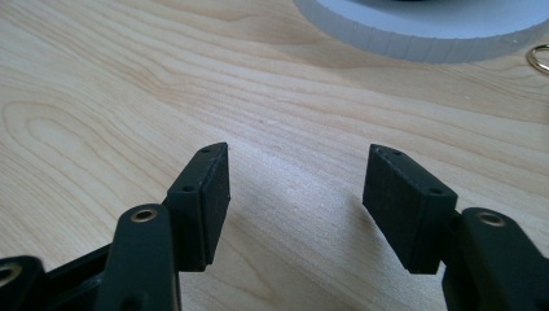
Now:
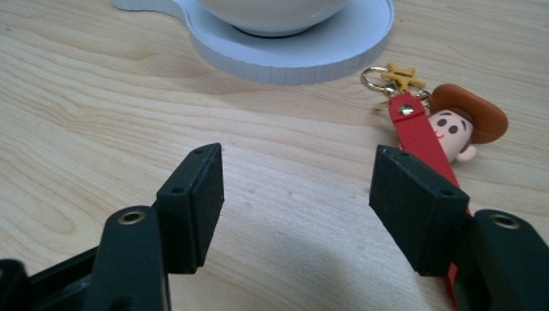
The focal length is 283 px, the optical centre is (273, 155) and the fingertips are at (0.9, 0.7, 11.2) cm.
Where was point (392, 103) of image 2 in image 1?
out of view
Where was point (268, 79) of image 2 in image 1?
[401, 53]
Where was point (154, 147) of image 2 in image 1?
[261, 128]
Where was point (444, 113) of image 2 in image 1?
out of view
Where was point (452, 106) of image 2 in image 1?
out of view
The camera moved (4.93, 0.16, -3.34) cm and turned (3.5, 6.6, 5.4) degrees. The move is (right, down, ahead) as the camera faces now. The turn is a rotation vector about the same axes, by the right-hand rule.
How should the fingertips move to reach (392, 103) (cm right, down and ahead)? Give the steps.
In image 1: out of view, so can't triangulate
Depth by eye ≈ 15.5 cm
Right of the camera = (x - centre x) × depth / focal length = (392 - 273) × 15.5 / 283 = 6.5 cm
Down from the camera = (y - centre y) × depth / focal length = (103 - 155) × 15.5 / 283 = -2.8 cm
From the fingertips = (right, down, depth) - fingertips = (6.5, -2.8, 15.5) - (0.9, 0.7, 11.2) = (5.6, -3.5, 4.3) cm
Would closing now pinch that exact spot? no
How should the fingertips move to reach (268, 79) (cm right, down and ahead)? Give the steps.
In image 1: (401, 53)
Lens distortion: small
With the camera's turn undone = (401, 53) rotated by (-3.5, -6.6, -5.4) degrees = (353, 67)
Parallax in x = 353 - 268 = 85 px
Pixels from centre = 353 - 273 = 80 px
Depth = (focal length × move right - pixels from centre × move ahead) / parallax = (283 × 4.93 - 80 × (-3.34)) / 85 = (1395.19 - (-267.2)) / 85 = 1662.39 / 85 = 19.6 cm
Right of the camera = (x - centre x) × depth / focal length = (268 - 273) × 19.6 / 283 = -0.3 cm
Down from the camera = (y - centre y) × depth / focal length = (79 - 155) × 19.6 / 283 = -5.3 cm
From the fingertips = (right, down, depth) - fingertips = (-0.3, -5.3, 19.6) - (0.9, 0.7, 11.2) = (-1.2, -6.0, 8.4) cm
Would closing now pinch that exact spot? no
